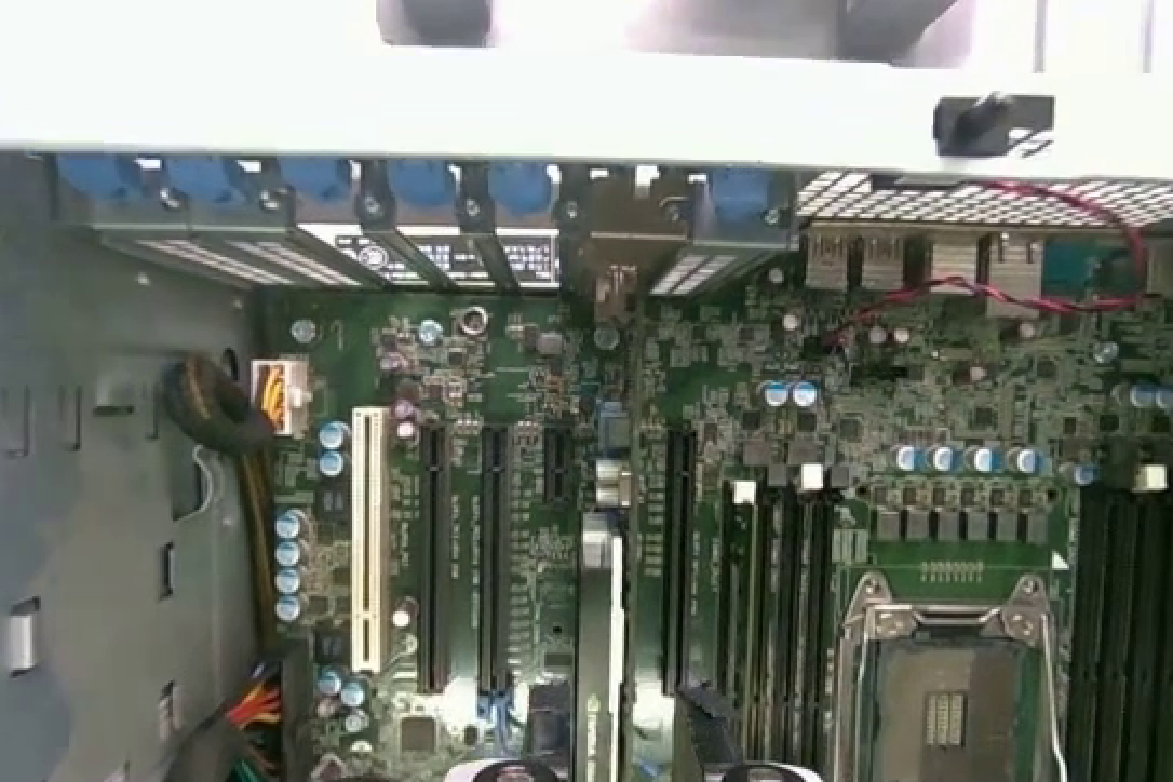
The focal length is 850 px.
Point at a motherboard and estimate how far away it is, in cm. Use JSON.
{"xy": [787, 495], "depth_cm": 28.4}
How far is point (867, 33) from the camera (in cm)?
28.8
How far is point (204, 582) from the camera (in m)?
0.249
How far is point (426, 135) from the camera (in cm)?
13.1
